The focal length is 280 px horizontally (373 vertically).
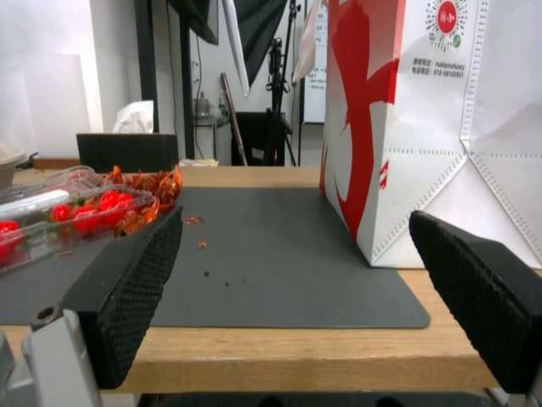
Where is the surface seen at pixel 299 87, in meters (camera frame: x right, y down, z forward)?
(0.271, -0.849, 2.606)

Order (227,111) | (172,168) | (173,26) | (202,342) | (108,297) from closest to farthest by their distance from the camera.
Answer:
(108,297) → (202,342) → (172,168) → (173,26) → (227,111)

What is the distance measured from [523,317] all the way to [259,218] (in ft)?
1.23

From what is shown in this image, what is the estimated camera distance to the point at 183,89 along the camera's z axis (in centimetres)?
132.8

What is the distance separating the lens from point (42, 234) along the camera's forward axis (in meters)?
0.31

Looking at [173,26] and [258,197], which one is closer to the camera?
[258,197]

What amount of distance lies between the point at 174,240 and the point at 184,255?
0.23 metres

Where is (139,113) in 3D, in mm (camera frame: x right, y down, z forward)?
(-366, -195, 759)

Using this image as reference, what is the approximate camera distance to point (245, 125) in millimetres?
2886

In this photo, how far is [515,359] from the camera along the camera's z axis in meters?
0.07

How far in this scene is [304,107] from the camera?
2640 millimetres

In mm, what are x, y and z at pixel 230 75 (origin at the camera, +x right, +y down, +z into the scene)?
(-417, -999, 2771)

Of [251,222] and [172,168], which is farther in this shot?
[172,168]

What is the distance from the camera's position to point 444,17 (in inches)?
10.03

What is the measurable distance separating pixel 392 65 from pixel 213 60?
274.6 cm

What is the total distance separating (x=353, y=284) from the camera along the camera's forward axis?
0.891 ft

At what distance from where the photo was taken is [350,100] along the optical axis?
0.34 meters

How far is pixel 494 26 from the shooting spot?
0.851 ft

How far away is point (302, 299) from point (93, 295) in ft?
0.66

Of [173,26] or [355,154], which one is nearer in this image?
[355,154]

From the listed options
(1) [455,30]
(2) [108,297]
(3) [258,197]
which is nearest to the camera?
(2) [108,297]

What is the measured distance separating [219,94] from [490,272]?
289.7 cm

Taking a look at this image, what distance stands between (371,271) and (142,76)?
898 millimetres
